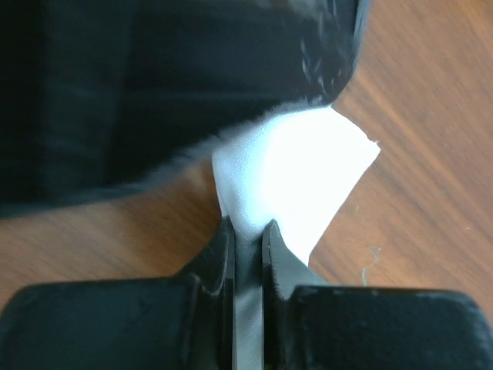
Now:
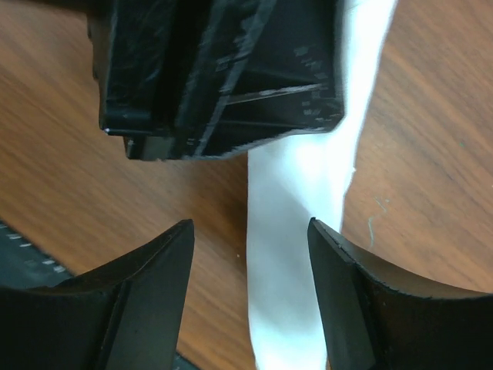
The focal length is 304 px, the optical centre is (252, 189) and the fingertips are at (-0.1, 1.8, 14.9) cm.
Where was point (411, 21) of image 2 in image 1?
[402, 74]
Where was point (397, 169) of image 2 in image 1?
[390, 218]
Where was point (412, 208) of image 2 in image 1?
[401, 254]
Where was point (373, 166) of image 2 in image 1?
[367, 217]
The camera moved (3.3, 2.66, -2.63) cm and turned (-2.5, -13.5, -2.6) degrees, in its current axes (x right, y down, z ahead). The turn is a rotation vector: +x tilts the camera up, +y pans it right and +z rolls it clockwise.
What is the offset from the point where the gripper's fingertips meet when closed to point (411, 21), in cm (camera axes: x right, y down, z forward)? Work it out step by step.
In image 1: (402, 74)
Lens distortion: small
With the camera's turn undone = (402, 74) rotated by (2.5, 13.5, 2.6) degrees = (516, 47)
Parallax in x = 516 - 411 = 105 px
Pixels from centre = 516 - 252 = 264 px
Depth = (focal length * move right - pixels from centre * move ahead) / parallax = (304 * 3.3 - 264 * (-2.63)) / 105 = (1003.2 - (-694.32)) / 105 = 1697.52 / 105 = 16.2 cm
Right of the camera ~ 8.7 cm
Down from the camera ~ -9.1 cm
From the fingertips = (right, down, depth) - fingertips = (8.7, -9.1, 16.2) - (-0.1, 1.8, 14.9) = (8.8, -10.9, 1.3) cm
If I closed now, would that point be between the fingertips? no
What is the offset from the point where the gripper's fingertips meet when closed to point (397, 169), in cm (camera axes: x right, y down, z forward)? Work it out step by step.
In image 1: (390, 218)
Lens distortion: small
With the camera's turn undone = (390, 218) rotated by (2.5, 13.5, 2.6) degrees = (486, 217)
Parallax in x = 486 - 397 = 89 px
Pixels from centre = 486 - 252 = 234 px
Depth = (focal length * move right - pixels from centre * move ahead) / parallax = (304 * 3.3 - 234 * (-2.63)) / 89 = (1003.2 - (-615.42)) / 89 = 1618.62 / 89 = 18.2 cm
Right of the camera = (x - centre x) * depth / focal length = (397 - 252) * 18.2 / 304 = 8.7 cm
Down from the camera = (y - centre y) * depth / focal length = (169 - 189) * 18.2 / 304 = -1.2 cm
From the fingertips = (right, down, depth) - fingertips = (8.7, -1.2, 18.2) - (-0.1, 1.8, 14.9) = (8.8, -3.0, 3.3) cm
If I closed now, would that point be between the fingertips? no
